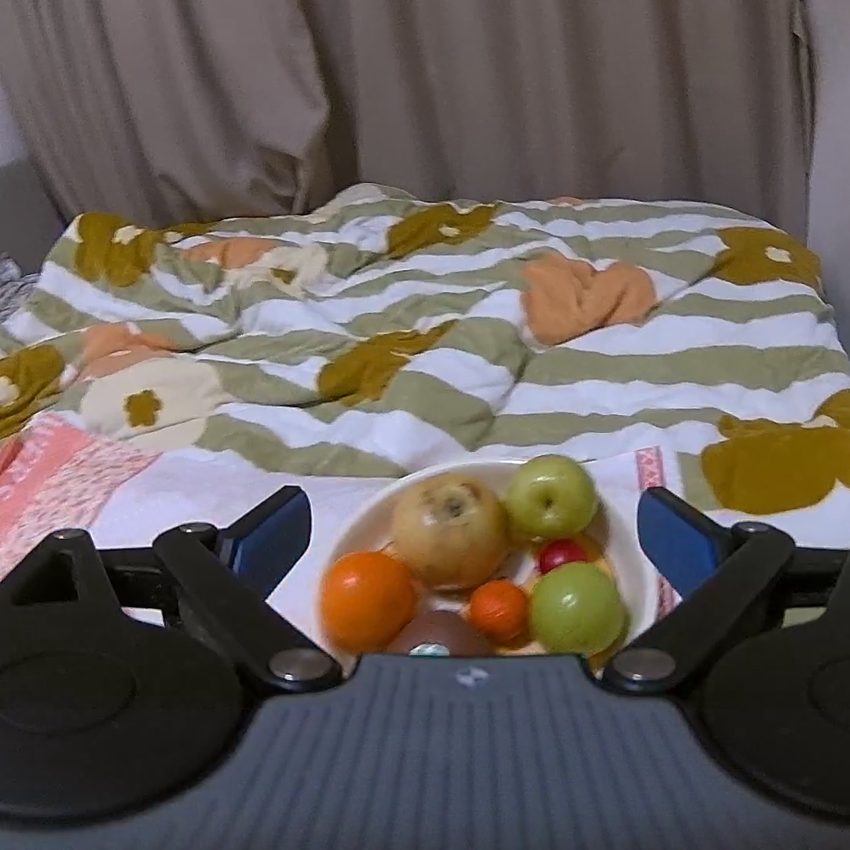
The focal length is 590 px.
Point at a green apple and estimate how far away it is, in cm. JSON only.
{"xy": [551, 495], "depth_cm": 32.6}
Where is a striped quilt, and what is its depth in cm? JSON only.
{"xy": [385, 331], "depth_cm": 93.8}
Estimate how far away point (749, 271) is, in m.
0.919
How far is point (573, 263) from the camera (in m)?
0.966
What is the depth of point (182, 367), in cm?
85.8
